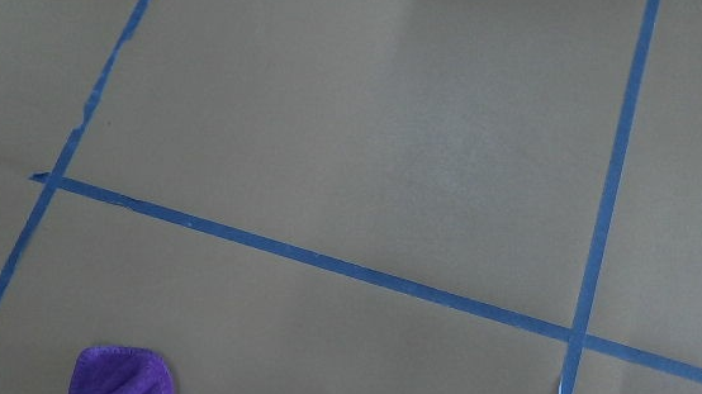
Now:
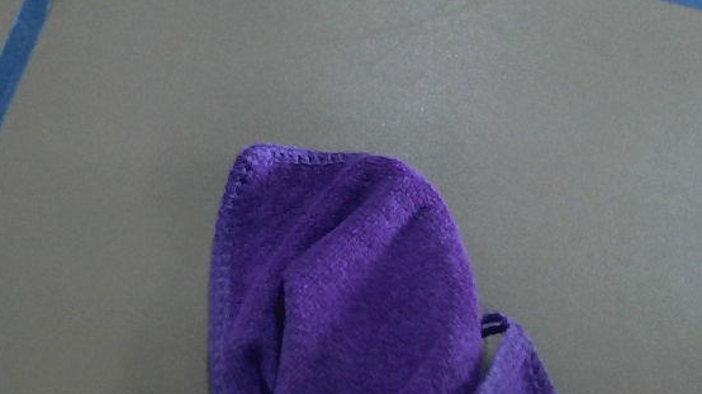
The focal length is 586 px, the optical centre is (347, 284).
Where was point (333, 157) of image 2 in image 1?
[131, 351]
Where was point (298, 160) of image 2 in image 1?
[113, 352]
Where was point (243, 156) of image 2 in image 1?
[83, 353]
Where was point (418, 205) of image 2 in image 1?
[153, 383]
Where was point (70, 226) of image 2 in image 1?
[11, 376]
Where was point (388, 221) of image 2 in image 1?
[136, 391]
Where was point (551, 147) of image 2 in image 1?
[241, 349]
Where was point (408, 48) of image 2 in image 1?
[180, 293]
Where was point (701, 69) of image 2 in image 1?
[331, 309]
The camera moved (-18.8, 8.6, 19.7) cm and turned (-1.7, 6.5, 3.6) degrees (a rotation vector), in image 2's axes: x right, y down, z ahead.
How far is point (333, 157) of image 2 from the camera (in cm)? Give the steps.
Match in image 1: (131, 351)
Lens distortion: small
With the camera's turn undone = (131, 351) rotated by (1.7, -6.5, -3.6) degrees = (57, 353)
Parallax in x = 57 - 333 = -276 px
Pixels from centre = 57 - 347 = -290 px
Depth = (focal length * move right - pixels from centre * move ahead) / parallax = (586 * (-18.8) - (-290) * 19.7) / (-276) = (-11016.8 - (-5713)) / (-276) = -5303.8 / (-276) = 19.2 cm
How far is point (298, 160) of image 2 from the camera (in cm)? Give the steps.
Match in image 1: (113, 352)
Lens distortion: small
With the camera's turn undone = (113, 352) rotated by (1.7, -6.5, -3.6) degrees = (37, 355)
Parallax in x = 37 - 298 = -261 px
Pixels from centre = 37 - 347 = -310 px
Depth = (focal length * move right - pixels from centre * move ahead) / parallax = (586 * (-18.8) - (-310) * 19.7) / (-261) = (-11016.8 - (-6107)) / (-261) = -4909.8 / (-261) = 18.8 cm
